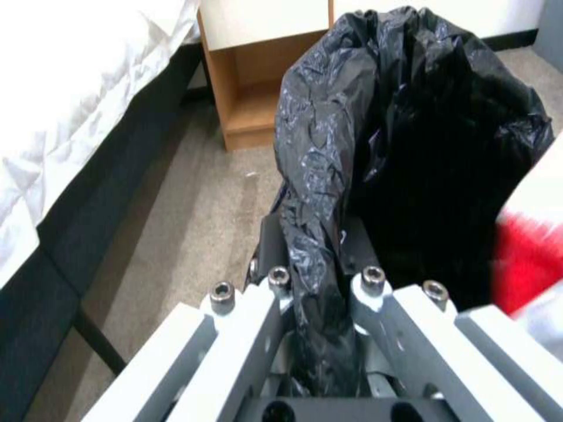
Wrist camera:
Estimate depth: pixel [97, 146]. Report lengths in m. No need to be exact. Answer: 0.48
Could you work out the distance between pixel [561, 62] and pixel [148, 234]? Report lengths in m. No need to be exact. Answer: 1.49
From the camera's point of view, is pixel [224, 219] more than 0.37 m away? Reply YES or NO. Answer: YES.
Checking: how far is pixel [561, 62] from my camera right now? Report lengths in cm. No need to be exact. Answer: 103
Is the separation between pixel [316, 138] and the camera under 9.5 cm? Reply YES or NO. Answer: NO.
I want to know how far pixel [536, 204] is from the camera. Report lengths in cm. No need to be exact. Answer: 13
